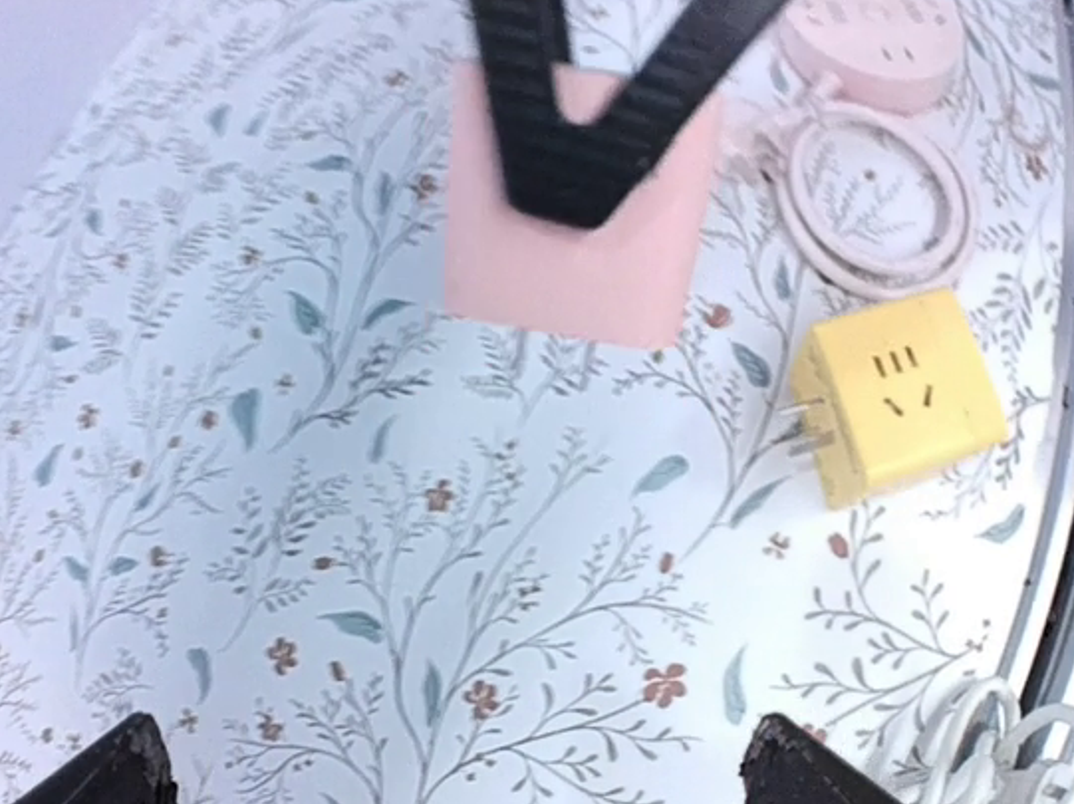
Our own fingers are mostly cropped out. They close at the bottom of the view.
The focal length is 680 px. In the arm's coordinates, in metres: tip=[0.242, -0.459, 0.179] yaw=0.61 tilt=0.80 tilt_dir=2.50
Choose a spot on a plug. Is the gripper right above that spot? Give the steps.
Plug: at (890, 378)
Spot straight below the gripper: (591, 683)
Gap right in the image ≈ 0.112 m
Gap up in the image ≈ 0.094 m
Image right, in the arm's axes = (cos(yaw), sin(yaw)) = (cos(0.61), sin(0.61)) = (0.820, 0.573)
Image up, in the arm's axes = (-sin(yaw), cos(yaw)) = (-0.573, 0.820)
Move = gap right × image right + gap up × image up = 0.112 × (0.820, 0.573) + 0.094 × (-0.573, 0.820) = (0.038, 0.141) m
Target = tip + move = (0.242, -0.459) + (0.038, 0.141) = (0.280, -0.318) m
Length of the move = √(0.038² + 0.141²) = 0.146 m
Lined up (within 0.02 m)? 0.146 ≥ 0.02, so no
